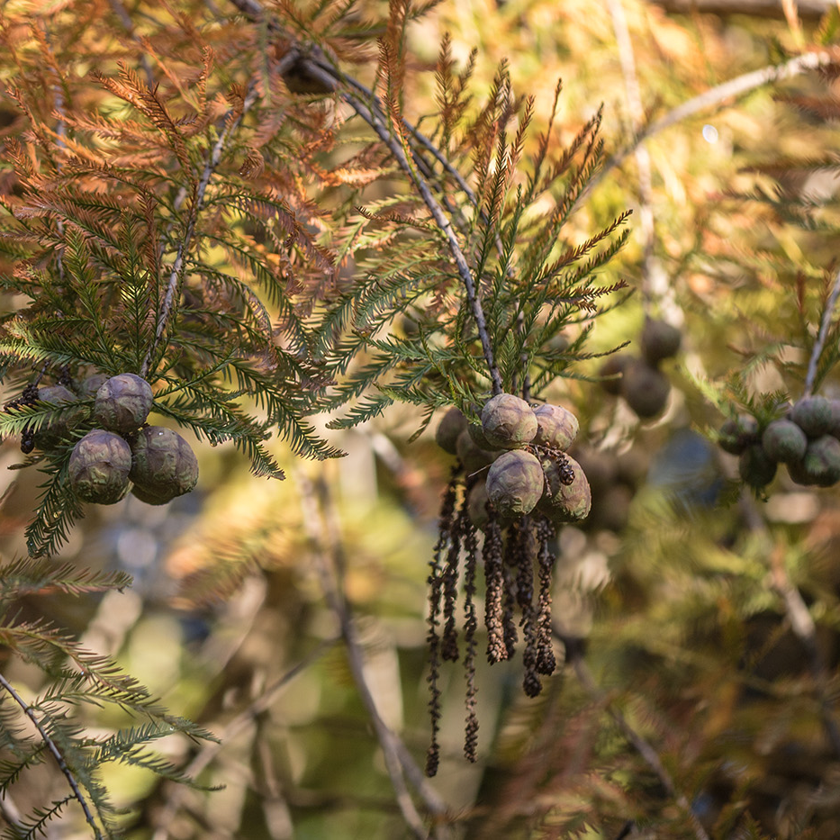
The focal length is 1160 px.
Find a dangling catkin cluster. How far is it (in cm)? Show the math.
Position in the image: (512, 545)
Opposite edges: (433, 772), (524, 401)
Size in the image = sqrt((524 - 433)**2 + (772 - 401)**2) = 382 px
Actual size ~ 14.5 cm
Distance = focal length * actual size / size in the image = 1160 * 14.5 / 382 = 44.0 cm
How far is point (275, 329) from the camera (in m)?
0.493
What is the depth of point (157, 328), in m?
0.433
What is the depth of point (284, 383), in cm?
46.7
